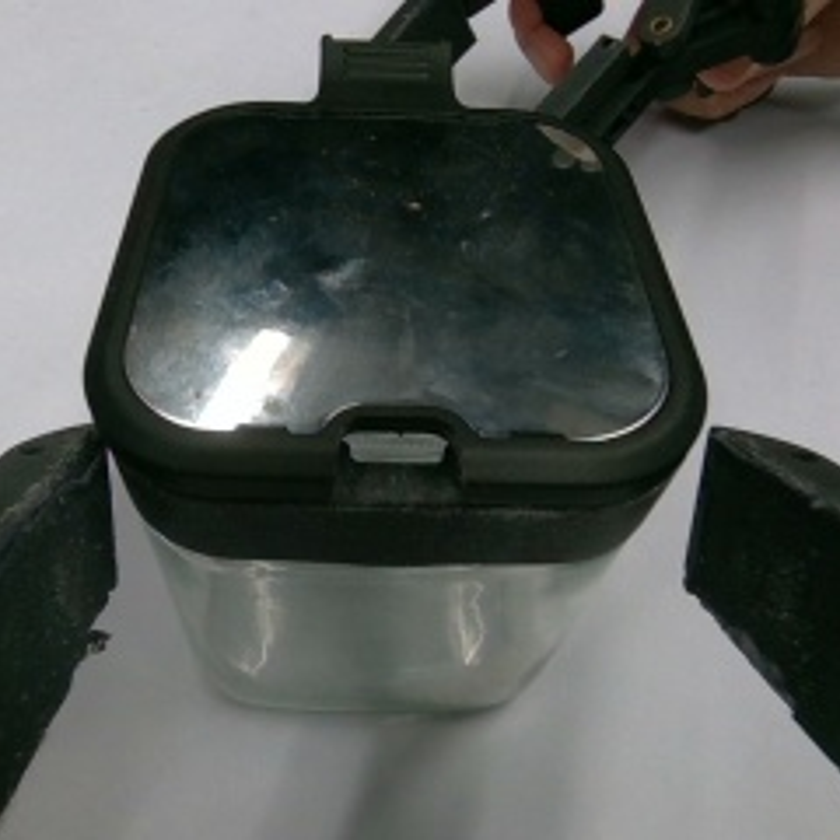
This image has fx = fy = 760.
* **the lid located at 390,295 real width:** 6.9cm.
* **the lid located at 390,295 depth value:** 9.9cm.
